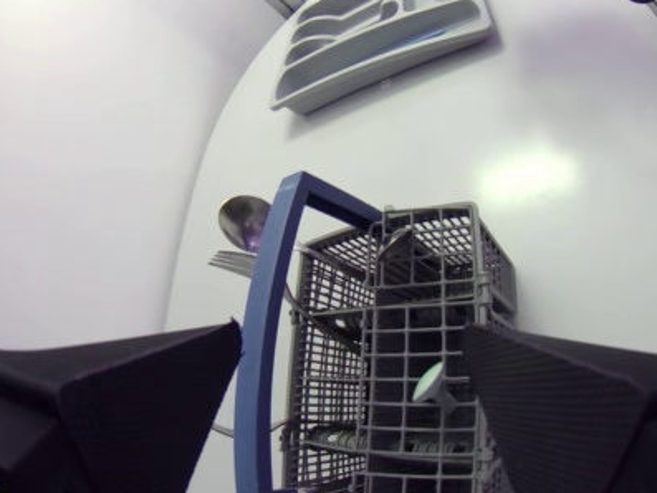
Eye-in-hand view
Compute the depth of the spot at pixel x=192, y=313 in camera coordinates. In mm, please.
616 millimeters.
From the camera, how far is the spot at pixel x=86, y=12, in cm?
60.2 centimeters.
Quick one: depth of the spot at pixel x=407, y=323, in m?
0.221 meters.
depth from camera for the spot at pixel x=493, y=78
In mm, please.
380 millimeters.
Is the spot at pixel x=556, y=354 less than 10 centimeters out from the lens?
Yes.
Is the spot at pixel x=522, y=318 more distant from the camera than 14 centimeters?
Yes.
